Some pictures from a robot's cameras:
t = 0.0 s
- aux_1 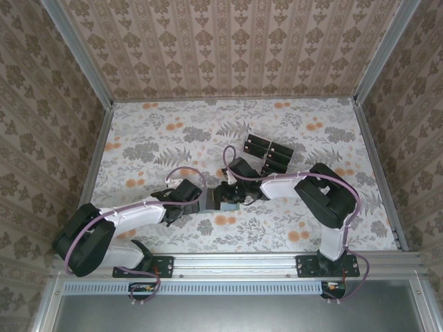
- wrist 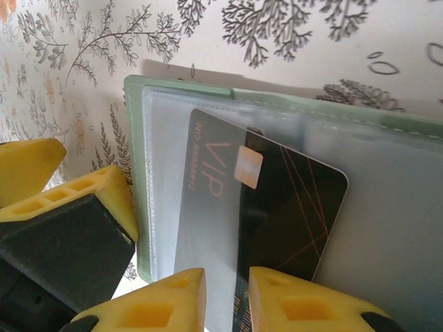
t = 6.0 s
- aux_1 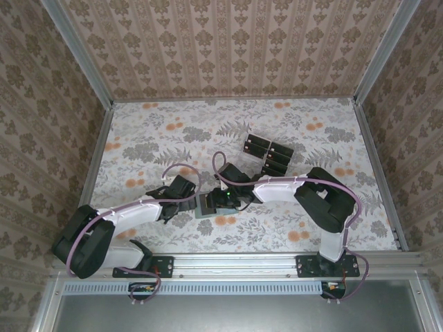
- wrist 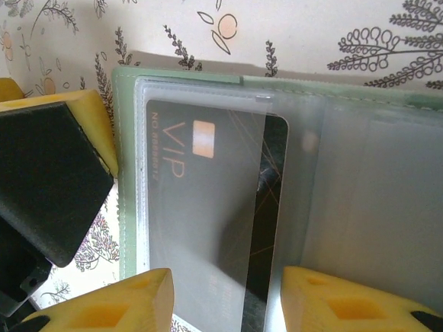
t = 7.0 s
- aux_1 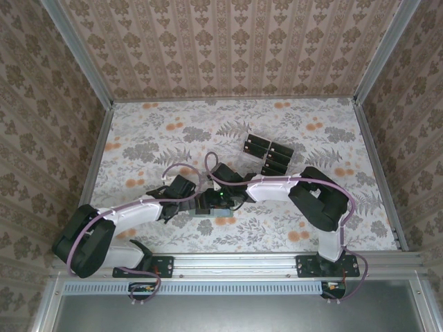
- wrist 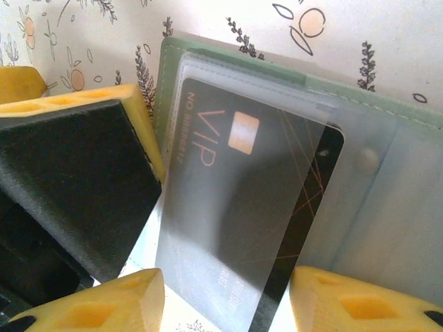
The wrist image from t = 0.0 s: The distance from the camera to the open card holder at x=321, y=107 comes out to 0.072m.
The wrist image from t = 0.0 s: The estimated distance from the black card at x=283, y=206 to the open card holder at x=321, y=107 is 0.029m.
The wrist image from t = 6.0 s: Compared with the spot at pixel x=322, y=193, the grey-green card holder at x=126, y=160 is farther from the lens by 0.048m.
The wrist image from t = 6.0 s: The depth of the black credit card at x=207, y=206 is 0.109m.
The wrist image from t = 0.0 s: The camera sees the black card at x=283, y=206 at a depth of 0.084m.
